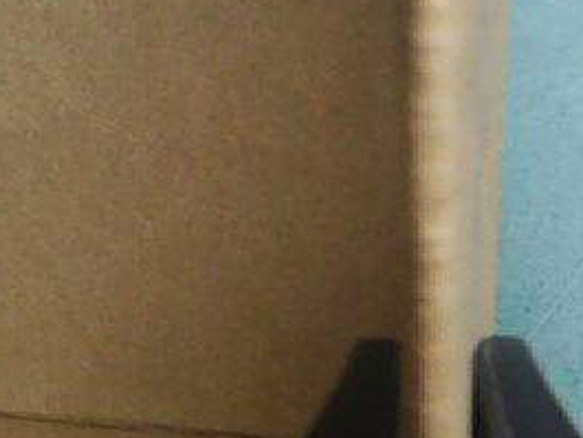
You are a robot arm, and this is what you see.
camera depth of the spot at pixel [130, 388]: 20.5 cm.
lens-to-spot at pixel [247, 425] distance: 20.2 cm.
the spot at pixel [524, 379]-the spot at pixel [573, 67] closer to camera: The spot at pixel [524, 379].
